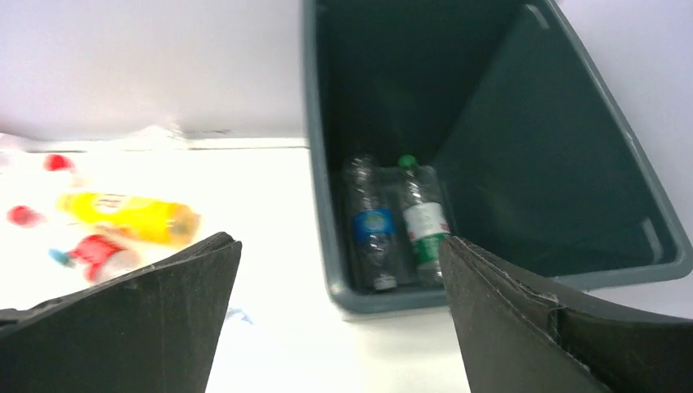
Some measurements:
<question>Which side of the green cap at (408, 160), right or left, should a spoon go if it must sit between the green cap at (408, 160) and the yellow bottle at (152, 220) in the picture?</question>
<answer>left</answer>
<question>If the photo were cut along a vertical line running between the yellow bottle at (152, 220) and the green cap at (408, 160), which piece would hold the green cap at (408, 160), the left or right one?</question>
<answer>right</answer>
